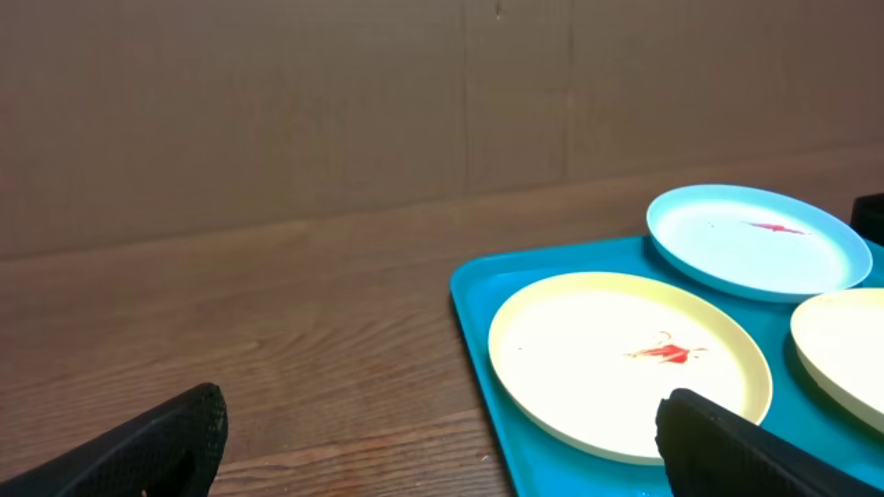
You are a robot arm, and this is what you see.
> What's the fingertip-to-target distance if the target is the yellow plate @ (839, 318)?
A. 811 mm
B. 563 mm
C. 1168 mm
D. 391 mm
D.
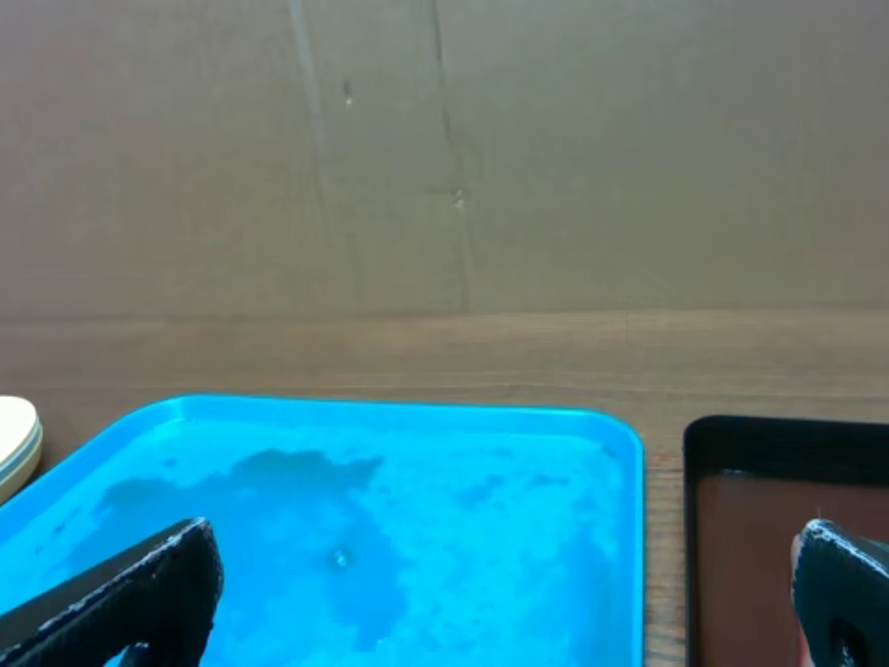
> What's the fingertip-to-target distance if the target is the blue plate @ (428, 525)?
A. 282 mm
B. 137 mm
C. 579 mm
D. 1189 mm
A.
